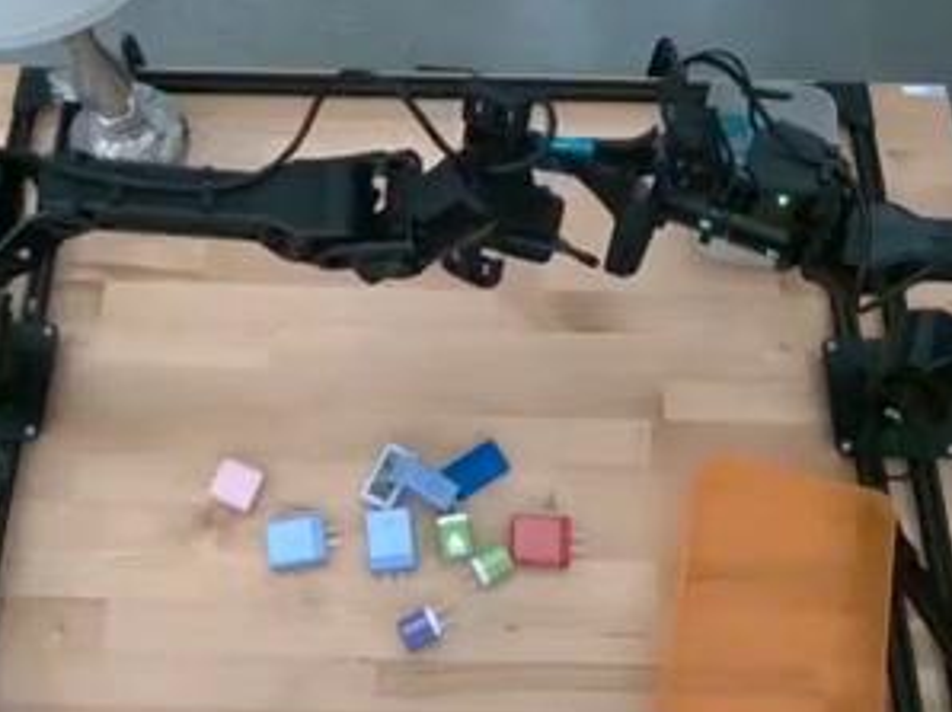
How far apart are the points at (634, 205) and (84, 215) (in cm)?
42.1
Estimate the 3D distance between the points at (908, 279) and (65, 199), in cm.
63.3
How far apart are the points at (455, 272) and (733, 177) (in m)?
0.246
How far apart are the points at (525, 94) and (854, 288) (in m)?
0.306
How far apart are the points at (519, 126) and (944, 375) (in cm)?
44.8
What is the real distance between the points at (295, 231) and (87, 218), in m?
0.138
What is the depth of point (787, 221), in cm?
79.3
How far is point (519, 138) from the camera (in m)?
0.794
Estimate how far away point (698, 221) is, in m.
0.849
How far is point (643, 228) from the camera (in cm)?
81.2
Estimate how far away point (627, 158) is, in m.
0.891
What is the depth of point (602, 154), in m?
0.898
